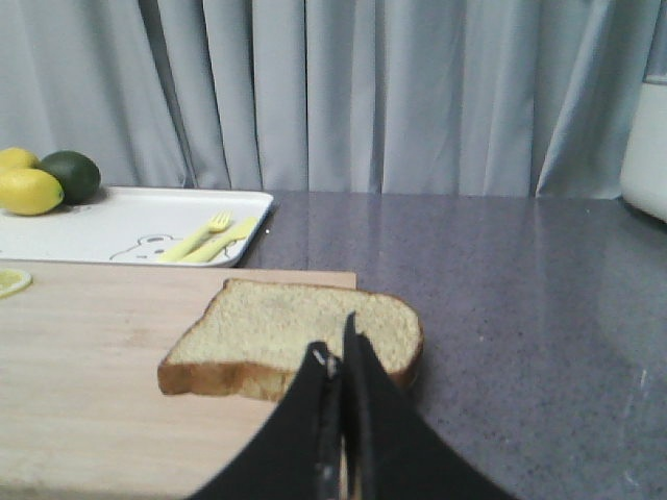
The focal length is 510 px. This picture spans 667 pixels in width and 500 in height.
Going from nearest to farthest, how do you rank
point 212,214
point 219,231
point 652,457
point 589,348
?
point 652,457, point 589,348, point 219,231, point 212,214

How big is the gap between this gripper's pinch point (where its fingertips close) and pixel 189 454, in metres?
0.16

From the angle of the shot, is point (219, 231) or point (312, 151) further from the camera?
point (312, 151)

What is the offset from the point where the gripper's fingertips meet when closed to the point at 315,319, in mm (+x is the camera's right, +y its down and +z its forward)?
(-13, 20, 211)

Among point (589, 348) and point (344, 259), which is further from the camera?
point (344, 259)

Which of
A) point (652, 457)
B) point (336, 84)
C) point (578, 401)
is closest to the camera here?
point (652, 457)

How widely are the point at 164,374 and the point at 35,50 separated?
2.170ft

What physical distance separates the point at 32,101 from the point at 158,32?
0.731 ft

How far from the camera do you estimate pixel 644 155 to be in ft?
1.99

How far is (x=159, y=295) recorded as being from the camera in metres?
0.40

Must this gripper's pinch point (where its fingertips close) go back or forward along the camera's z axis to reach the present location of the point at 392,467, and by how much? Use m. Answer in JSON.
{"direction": "back", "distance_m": 0.050}

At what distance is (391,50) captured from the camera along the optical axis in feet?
2.29

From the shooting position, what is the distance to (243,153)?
0.78 meters

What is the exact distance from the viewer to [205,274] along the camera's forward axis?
437 millimetres

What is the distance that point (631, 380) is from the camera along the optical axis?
32.8cm

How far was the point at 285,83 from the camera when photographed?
2.411 ft

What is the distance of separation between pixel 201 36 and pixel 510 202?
497 millimetres

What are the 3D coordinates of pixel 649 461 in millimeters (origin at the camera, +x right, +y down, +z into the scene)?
(161, 113, 261)

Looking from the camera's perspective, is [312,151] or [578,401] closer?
[578,401]

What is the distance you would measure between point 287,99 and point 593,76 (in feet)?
1.36

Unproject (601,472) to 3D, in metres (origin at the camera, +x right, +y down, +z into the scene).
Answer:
(0.134, 0.115, 0.254)

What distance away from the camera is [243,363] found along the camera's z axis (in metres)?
0.28

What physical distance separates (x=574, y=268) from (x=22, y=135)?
786mm

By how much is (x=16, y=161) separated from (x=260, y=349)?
543 millimetres

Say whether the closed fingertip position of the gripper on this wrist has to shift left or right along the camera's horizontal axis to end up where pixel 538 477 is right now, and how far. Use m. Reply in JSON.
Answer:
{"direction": "right", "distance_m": 0.098}

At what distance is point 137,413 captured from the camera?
0.27 m

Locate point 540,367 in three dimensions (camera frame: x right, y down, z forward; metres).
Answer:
(0.139, 0.085, 0.341)
